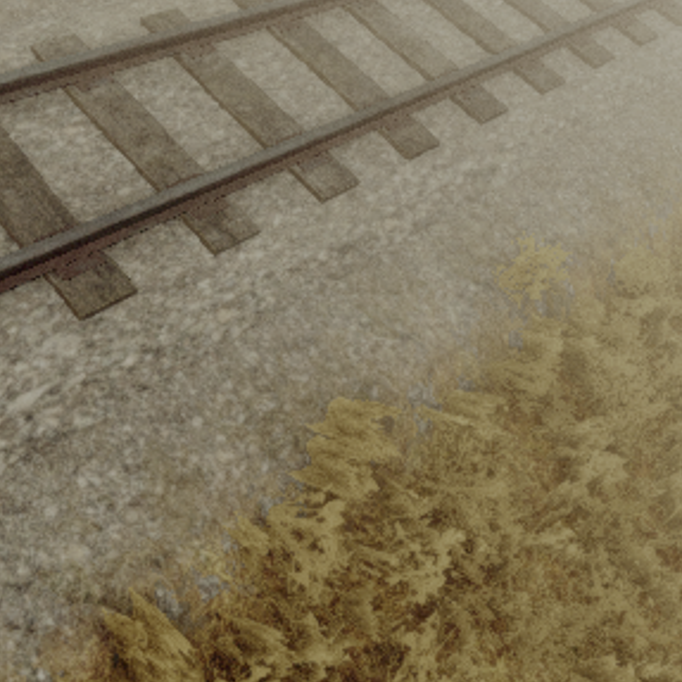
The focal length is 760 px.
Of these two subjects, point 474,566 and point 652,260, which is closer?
point 474,566

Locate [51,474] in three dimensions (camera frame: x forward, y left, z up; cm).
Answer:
(428, 165, -74)

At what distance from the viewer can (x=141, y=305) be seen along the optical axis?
4.90m

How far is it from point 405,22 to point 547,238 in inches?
114

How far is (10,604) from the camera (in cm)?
388

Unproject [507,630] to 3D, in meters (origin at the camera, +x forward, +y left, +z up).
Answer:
(5.27, -1.06, -1.86)

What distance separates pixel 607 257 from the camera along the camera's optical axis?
7.12 m

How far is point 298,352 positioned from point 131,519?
159 cm

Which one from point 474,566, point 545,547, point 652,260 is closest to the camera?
point 474,566

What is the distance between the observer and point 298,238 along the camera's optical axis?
5.66 metres

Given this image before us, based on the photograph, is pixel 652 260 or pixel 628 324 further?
pixel 652 260

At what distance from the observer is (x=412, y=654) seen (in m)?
4.49

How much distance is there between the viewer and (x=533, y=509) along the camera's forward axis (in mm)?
5853

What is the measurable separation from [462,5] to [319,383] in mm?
5254

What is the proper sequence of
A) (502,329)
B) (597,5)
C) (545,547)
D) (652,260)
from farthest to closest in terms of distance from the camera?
(597,5)
(652,260)
(502,329)
(545,547)

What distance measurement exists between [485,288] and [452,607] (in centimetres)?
246

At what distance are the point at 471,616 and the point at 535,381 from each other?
177 centimetres

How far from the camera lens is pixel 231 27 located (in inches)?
263

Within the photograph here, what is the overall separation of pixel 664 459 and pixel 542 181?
2.66 m

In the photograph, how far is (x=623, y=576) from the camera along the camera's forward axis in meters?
5.56

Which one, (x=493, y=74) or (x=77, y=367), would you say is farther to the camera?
(x=493, y=74)

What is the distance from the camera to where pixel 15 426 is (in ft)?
14.0

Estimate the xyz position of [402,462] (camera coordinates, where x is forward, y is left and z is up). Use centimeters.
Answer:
(547, -41, -82)
